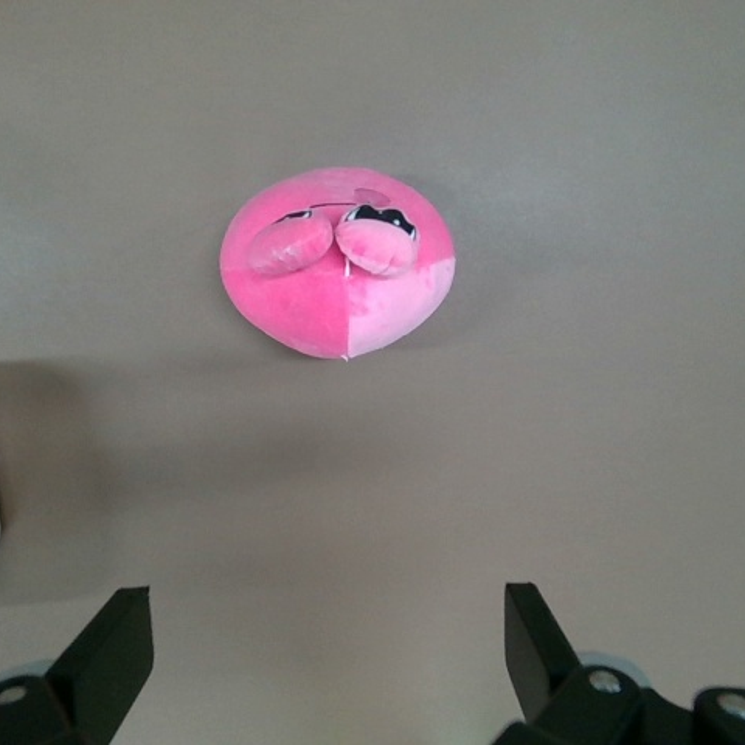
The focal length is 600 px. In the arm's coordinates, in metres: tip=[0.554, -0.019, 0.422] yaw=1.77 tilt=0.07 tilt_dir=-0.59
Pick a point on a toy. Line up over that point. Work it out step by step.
Toy: at (339, 256)
Spot straight below the gripper: (373, 365)
Error right in the image: about -0.018 m
Error up in the image: about 0.099 m
Image right, in the arm's axes = (cos(yaw), sin(yaw)) = (cos(1.77), sin(1.77)) = (-0.198, 0.980)
Image up, in the arm's axes = (-sin(yaw), cos(yaw)) = (-0.980, -0.198)
Move = error right * image right + error up * image up = -0.018 * (-0.198, 0.980) + 0.099 * (-0.980, -0.198) = (-0.093, -0.037) m
Goal = tip + move = (0.554, -0.019) + (-0.093, -0.037) = (0.461, -0.056) m
Length of the move = sqrt((-0.093)^2 + (-0.037)^2) = 0.100 m
Lined up already (within 0.02 m)? 0.100 >= 0.02, so no
